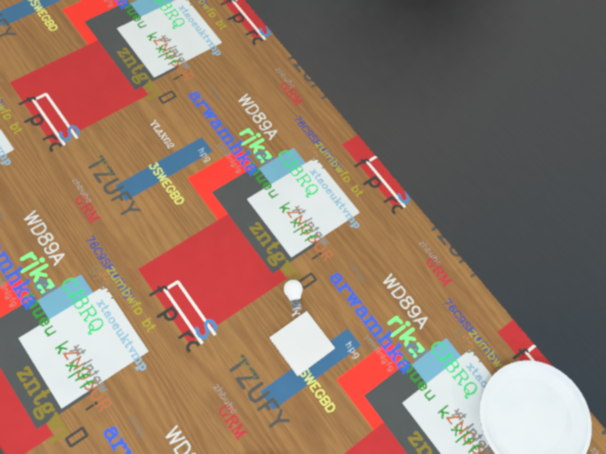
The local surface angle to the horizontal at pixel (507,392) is 0 degrees.
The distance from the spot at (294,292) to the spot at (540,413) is 32.0 cm.
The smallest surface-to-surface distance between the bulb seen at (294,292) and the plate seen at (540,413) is 23.1 cm.
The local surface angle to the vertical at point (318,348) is 90 degrees.
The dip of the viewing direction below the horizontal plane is 66 degrees.
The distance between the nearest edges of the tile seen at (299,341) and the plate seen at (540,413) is 17.8 cm.
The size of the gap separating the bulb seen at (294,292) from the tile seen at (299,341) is 0.6 cm.
